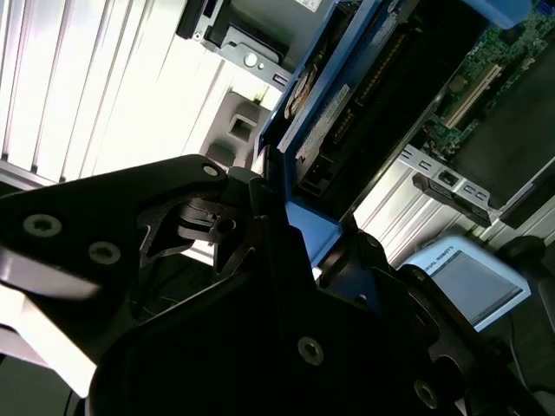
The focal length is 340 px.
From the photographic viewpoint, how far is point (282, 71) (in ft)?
0.858

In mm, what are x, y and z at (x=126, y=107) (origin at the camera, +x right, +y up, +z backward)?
(-198, 130, -450)

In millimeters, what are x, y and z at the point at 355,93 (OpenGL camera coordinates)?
(28, 40, -121)

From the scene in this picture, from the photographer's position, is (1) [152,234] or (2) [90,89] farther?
(2) [90,89]

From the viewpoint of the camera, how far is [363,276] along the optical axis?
106 mm

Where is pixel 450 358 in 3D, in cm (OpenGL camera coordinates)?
(5.2, -4.6, -10.2)

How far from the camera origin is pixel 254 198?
0.111 m

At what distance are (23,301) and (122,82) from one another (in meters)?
0.435

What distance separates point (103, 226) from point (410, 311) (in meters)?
0.080

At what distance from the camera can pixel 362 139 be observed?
12.5cm

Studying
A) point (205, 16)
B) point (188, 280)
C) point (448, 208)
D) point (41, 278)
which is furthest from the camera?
point (188, 280)

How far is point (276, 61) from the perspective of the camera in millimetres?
259

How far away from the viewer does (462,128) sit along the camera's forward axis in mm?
441

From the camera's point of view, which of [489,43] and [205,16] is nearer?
[205,16]

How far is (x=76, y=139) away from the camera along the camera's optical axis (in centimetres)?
47.2

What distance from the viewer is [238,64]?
259 millimetres

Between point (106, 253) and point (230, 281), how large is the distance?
0.028 meters

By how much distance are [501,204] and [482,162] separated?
85 millimetres

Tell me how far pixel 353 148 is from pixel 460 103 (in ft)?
1.220

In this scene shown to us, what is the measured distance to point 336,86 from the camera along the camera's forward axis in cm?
13.7

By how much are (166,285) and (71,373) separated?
1718 millimetres

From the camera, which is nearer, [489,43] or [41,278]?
[41,278]

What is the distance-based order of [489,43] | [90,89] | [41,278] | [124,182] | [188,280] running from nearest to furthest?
[41,278] < [124,182] < [489,43] < [90,89] < [188,280]
